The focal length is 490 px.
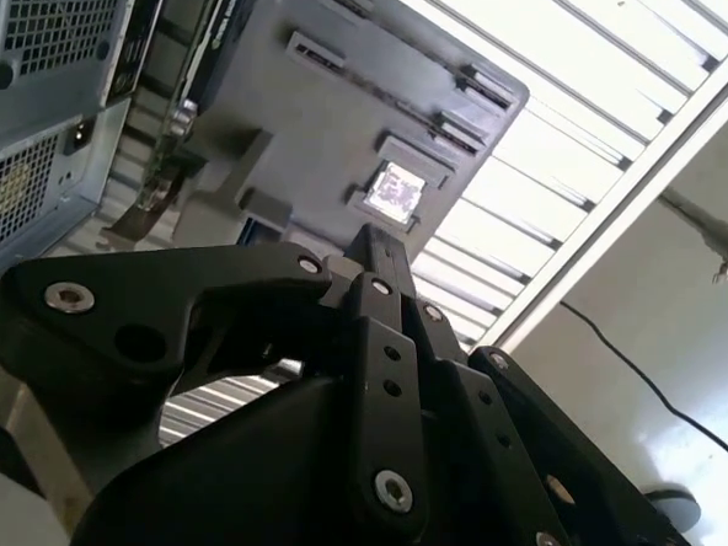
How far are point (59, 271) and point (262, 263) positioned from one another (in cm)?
3.8

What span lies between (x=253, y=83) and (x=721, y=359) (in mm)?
1426

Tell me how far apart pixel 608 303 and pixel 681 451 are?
0.986m

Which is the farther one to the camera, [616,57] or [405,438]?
[616,57]

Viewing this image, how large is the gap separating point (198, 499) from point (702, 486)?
7.721 ft

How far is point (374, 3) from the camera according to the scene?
30.0 cm

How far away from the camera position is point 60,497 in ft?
0.207

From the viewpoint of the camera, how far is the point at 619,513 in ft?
0.267

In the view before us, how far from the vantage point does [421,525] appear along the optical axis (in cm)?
6.0

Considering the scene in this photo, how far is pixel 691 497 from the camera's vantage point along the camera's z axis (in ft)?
6.170

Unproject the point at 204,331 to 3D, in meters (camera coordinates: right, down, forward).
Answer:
(-0.030, 0.011, 0.092)

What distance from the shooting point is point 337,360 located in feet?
0.323

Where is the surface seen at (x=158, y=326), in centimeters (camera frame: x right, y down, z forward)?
(-3.1, 0.8, 7.4)

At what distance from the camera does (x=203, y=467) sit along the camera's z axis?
61 millimetres

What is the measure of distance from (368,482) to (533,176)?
0.349 m

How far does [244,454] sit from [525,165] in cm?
34.6

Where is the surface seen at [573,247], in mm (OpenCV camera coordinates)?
(174, -21, 402)

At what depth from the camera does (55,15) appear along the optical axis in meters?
0.200

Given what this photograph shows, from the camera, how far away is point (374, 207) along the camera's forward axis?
36.4cm

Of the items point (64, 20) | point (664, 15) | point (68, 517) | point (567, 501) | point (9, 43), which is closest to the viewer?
point (68, 517)

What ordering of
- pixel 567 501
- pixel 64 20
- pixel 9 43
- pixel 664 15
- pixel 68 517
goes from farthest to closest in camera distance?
pixel 664 15, pixel 64 20, pixel 9 43, pixel 567 501, pixel 68 517

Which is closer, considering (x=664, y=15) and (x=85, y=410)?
(x=85, y=410)

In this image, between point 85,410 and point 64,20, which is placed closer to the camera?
point 85,410
